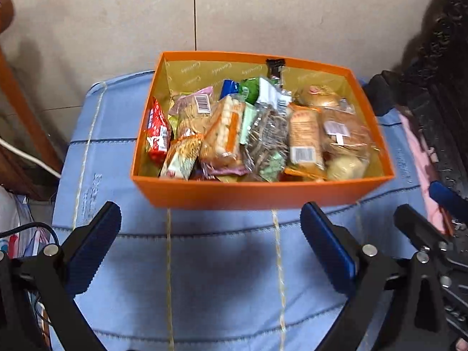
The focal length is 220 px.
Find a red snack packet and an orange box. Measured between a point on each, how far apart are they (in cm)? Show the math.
Red snack packet: at (158, 125), depth: about 27.1 cm
Orange box: at (181, 71), depth: about 36.2 cm
Difference across the image: about 10.3 cm
Depth difference = 36.2 - 27.1 = 9.1 cm
Total distance = sqrt(difference across the image^2 + depth difference^2) = sqrt(10.3^2 + 9.1^2) = 13.7 cm
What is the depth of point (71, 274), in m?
0.056
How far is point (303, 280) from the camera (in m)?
0.259
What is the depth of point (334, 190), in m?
0.240
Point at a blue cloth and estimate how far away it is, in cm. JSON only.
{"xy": [225, 282], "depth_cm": 26.2}
